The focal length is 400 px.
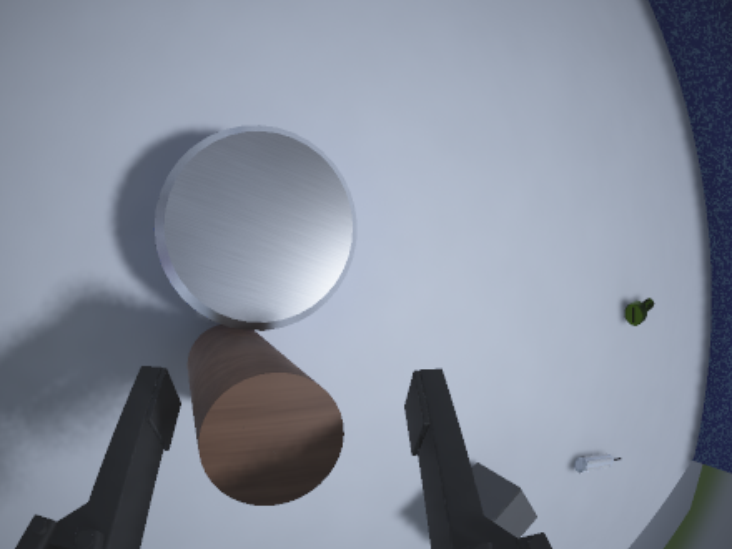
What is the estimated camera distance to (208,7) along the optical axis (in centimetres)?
16.7

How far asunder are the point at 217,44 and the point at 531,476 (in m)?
0.379

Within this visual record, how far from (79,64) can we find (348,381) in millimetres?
218

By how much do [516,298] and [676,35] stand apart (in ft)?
1.952

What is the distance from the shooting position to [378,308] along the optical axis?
215mm

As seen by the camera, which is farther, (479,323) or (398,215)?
(479,323)

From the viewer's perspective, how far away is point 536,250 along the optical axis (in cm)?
27.4

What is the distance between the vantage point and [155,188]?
16.2 cm

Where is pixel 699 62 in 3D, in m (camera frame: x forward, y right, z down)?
(0.417, 0.539, -0.332)

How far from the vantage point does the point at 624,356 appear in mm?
351

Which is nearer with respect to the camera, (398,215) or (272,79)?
(272,79)

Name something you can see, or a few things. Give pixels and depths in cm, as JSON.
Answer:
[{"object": "bolt", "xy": [638, 311], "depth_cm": 32.8}, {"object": "cylinder", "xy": [260, 420], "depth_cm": 9.8}, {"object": "screwdriver", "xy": [594, 463], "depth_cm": 31.6}, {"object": "can", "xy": [255, 228], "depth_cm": 15.0}]

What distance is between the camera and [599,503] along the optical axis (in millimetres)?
365

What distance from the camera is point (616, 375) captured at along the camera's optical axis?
0.345 m

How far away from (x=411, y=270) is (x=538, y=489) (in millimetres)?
242

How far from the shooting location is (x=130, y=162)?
0.156 metres

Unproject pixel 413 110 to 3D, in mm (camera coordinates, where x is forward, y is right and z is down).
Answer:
(223, 30, -97)

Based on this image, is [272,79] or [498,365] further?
[498,365]
